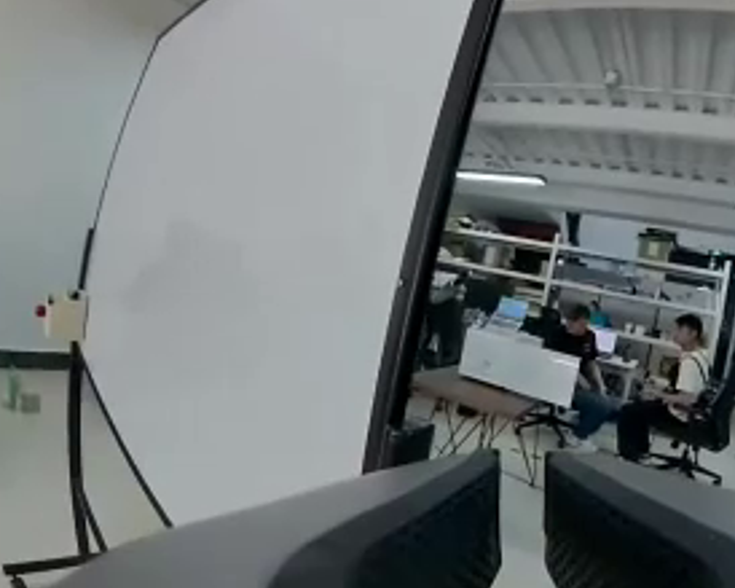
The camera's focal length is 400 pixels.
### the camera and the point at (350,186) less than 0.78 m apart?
yes

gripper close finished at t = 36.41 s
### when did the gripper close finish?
36.41 s

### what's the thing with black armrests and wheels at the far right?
an office chair

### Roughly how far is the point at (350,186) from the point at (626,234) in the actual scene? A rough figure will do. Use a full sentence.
The point at (626,234) lies at a distance from the point at (350,186) of about 4.2 m.

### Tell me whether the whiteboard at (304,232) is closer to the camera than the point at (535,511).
yes

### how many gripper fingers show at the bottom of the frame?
Two gripper fingers are visible.

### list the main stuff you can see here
A big white board on a black stand, a small box with a red button, gripper fingers, people, a table, laptops, shelves, an office chair and a ceiling light.

